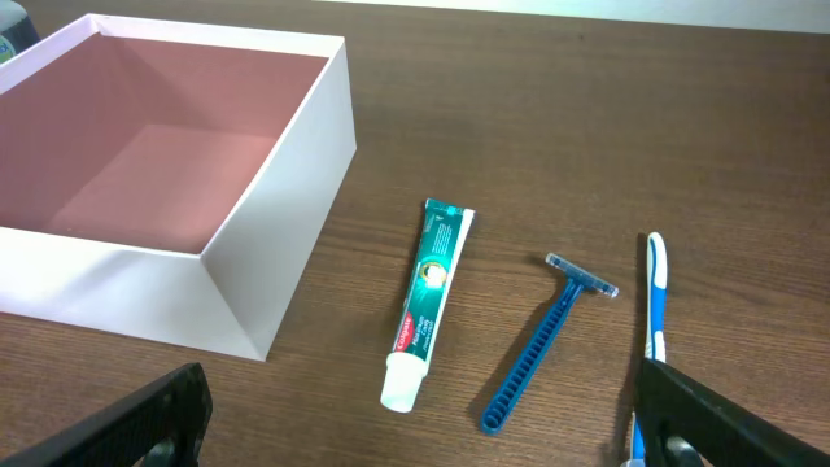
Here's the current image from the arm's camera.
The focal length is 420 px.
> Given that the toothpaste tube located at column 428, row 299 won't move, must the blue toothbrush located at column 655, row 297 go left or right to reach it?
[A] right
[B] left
B
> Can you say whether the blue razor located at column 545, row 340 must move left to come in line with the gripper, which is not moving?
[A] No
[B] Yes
B
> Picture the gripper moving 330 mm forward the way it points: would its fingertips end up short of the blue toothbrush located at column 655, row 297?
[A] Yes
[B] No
B
